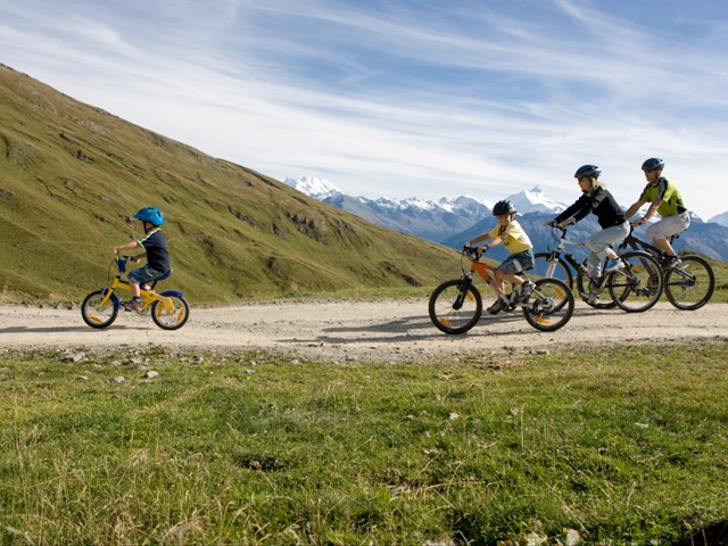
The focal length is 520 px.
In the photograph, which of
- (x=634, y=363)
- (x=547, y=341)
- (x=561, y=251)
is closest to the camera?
(x=634, y=363)

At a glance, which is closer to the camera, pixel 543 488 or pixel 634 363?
pixel 543 488

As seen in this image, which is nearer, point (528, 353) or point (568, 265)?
point (528, 353)

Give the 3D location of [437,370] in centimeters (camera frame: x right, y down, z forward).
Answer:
(142, 188, 1007)

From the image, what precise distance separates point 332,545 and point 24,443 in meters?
3.79

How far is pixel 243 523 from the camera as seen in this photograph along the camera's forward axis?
173 inches

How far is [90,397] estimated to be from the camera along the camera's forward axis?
26.5 ft

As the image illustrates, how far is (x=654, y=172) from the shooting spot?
1484 centimetres

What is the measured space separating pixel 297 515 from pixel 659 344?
10.3 metres

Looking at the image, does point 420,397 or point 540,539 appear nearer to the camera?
point 540,539

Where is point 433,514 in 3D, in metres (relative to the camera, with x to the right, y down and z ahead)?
(0.61, 2.11, 4.55)

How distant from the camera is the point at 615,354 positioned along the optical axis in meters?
11.0

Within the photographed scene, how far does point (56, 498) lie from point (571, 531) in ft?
14.5

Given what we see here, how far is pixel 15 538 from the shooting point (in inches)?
161

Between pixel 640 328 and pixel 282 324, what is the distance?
9.73m

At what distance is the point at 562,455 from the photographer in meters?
5.47

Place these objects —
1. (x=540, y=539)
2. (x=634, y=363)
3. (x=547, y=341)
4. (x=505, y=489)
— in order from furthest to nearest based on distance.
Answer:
(x=547, y=341), (x=634, y=363), (x=505, y=489), (x=540, y=539)

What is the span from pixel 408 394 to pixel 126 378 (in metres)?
5.22

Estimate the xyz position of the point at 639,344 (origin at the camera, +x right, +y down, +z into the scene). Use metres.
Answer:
(6.31, 1.63, 11.92)

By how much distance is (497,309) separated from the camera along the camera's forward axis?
14023 mm

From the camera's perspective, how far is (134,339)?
1267 centimetres

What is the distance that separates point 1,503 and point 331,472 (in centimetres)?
299

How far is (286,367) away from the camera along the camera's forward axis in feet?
33.3
